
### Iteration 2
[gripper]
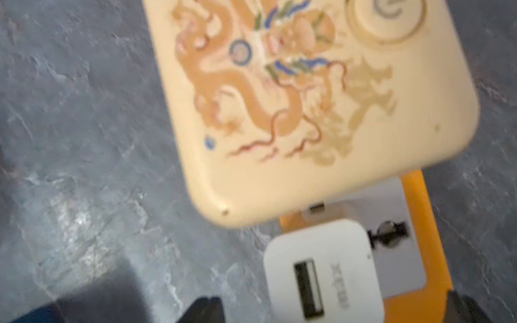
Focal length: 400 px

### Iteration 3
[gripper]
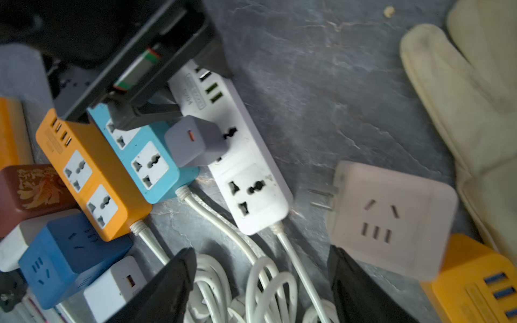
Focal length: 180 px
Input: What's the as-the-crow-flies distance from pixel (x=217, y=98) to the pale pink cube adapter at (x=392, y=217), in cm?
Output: 15.3 centimeters.
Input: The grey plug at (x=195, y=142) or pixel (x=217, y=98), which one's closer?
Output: The grey plug at (x=195, y=142).
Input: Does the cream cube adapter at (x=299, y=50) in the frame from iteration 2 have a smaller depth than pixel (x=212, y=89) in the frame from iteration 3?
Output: Yes.
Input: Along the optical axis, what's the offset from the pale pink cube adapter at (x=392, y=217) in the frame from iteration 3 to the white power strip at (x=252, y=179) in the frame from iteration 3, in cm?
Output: 4.5 centimeters.
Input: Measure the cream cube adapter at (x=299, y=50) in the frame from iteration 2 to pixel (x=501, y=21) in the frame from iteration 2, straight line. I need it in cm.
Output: 13.4 centimeters.
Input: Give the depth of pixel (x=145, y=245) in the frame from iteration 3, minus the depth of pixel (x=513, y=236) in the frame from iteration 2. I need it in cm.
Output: 6.8 centimeters.
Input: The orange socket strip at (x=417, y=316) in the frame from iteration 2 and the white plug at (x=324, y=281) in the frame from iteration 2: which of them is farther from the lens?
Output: The orange socket strip.
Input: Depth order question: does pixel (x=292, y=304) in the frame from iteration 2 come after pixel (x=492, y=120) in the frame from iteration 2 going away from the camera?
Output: No.
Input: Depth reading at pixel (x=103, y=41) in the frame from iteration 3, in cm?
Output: 8.3 centimeters.
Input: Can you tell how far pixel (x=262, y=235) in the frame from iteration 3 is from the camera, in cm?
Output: 18.1 centimeters.
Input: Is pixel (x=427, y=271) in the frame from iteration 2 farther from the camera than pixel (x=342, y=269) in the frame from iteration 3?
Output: Yes.
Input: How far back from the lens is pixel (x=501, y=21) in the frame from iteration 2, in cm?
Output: 14.9 centimeters.
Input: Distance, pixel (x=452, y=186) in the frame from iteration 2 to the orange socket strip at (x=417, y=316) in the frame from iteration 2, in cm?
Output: 5.5 centimeters.
